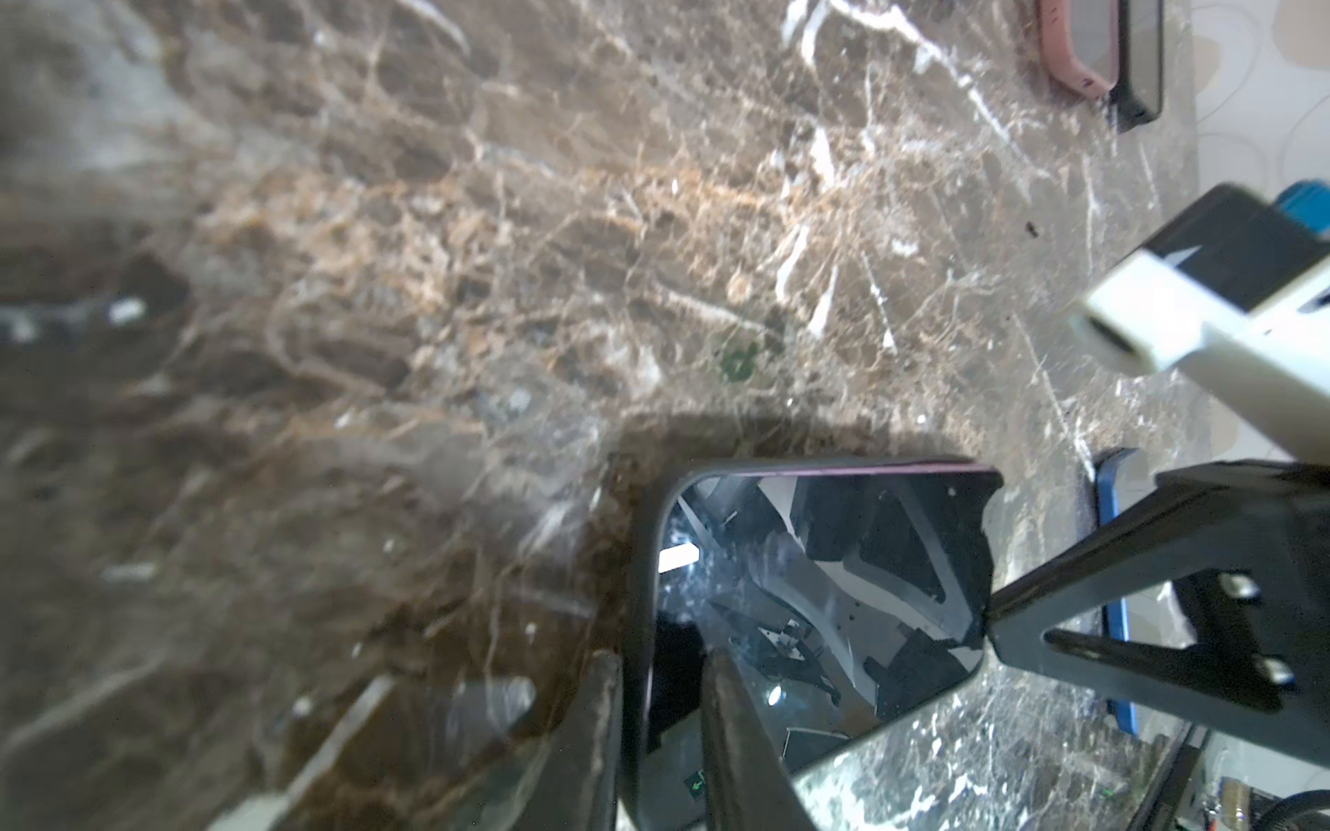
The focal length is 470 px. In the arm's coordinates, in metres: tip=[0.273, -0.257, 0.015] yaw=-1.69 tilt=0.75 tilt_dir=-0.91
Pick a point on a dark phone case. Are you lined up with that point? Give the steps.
Dark phone case: pixel (1138, 111)
Going straight down, the gripper lands at: (654, 684)
Gap right in the image ≈ 0.361 m
Gap up in the image ≈ 0.235 m
Image right, in the arm's axes = (cos(yaw), sin(yaw)) = (cos(-1.69), sin(-1.69)) = (-0.119, -0.993)
Image up, in the arm's axes = (-sin(yaw), cos(yaw)) = (0.993, -0.119)
Move = gap right * image right + gap up * image up = 0.361 * (-0.119, -0.993) + 0.235 * (0.993, -0.119) = (0.190, -0.386) m
Goal = tip + move = (0.273, -0.257) + (0.190, -0.386) = (0.463, -0.643) m
Length of the move = sqrt(0.190^2 + (-0.386)^2) = 0.430 m
Lined up (within 0.02 m)? 0.430 >= 0.02, so no
